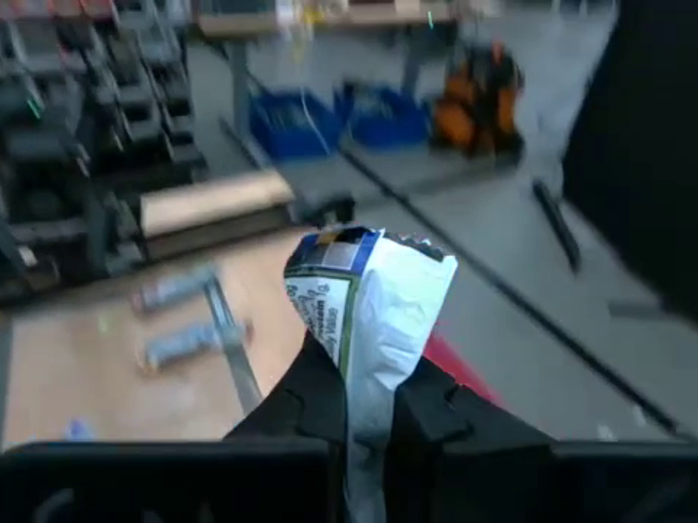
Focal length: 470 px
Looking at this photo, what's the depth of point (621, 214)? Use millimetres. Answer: 2312 millimetres
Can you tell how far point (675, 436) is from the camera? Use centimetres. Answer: 155.2 centimetres
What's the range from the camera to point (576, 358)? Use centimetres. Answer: 177.0 centimetres
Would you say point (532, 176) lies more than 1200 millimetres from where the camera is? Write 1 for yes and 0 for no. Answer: 1
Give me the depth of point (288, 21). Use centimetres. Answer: 215.3 centimetres
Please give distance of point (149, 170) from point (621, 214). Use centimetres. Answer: 225.3 centimetres
